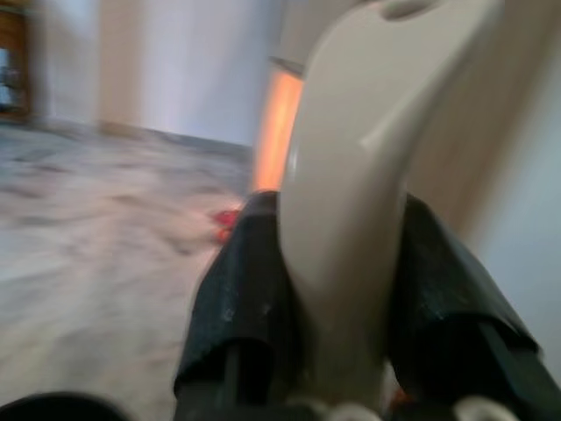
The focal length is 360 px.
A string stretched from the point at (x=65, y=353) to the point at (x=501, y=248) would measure 106.2 centimeters.
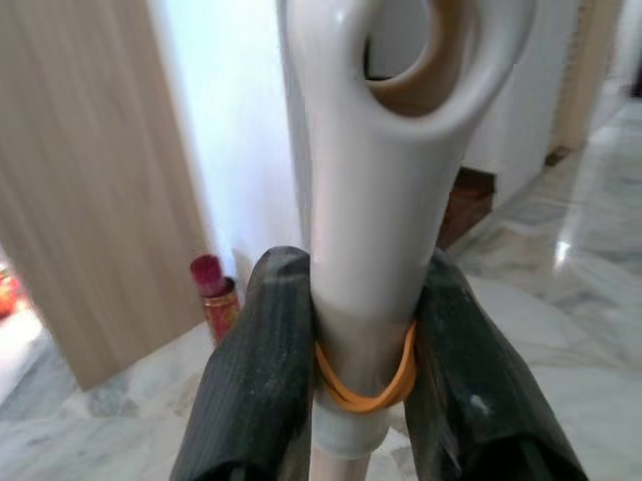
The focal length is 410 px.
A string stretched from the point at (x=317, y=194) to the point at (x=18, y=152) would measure 98.7 centimeters.
